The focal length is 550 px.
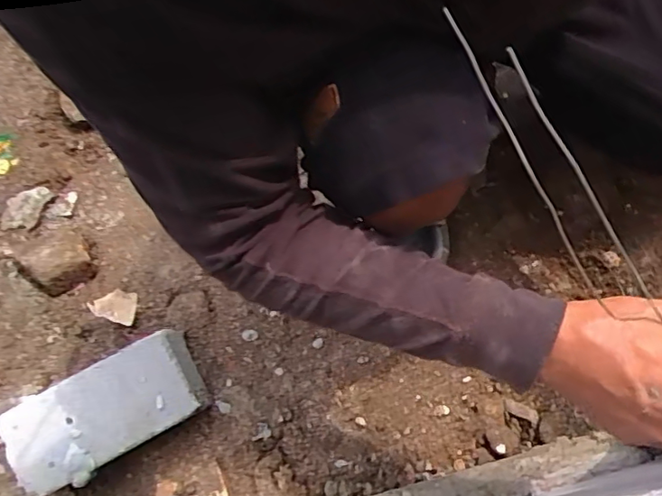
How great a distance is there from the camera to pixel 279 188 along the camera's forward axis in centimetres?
34.0

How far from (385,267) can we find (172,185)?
0.133 metres

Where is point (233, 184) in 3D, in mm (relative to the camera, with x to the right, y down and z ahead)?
(-55, -36, 318)

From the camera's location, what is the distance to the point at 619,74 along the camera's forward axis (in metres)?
0.477

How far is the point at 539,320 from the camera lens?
0.298m

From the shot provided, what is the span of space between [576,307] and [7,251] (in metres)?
0.733

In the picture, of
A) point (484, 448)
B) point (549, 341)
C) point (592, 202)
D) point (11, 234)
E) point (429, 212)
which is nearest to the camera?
point (549, 341)

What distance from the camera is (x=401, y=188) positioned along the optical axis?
0.316m

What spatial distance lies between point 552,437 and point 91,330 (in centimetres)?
55.4

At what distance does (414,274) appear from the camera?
327 mm

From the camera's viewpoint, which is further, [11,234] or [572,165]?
[11,234]

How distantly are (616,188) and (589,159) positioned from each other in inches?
1.92

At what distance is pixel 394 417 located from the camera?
23.60 inches

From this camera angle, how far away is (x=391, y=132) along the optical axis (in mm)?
307

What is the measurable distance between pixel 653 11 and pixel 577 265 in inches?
10.90

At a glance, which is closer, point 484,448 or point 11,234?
point 484,448

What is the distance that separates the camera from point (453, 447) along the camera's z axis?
567 mm

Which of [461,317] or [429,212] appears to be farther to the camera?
[429,212]

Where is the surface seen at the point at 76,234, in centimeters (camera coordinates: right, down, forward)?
(-33.5, -1.7, 74.5)

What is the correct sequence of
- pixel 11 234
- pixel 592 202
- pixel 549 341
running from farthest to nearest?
pixel 11 234 > pixel 592 202 > pixel 549 341

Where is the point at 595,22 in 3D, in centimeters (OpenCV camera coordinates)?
(24.1, -20.5, 48.5)

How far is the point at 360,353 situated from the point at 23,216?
0.496 meters

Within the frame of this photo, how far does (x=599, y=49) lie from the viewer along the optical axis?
0.482 meters
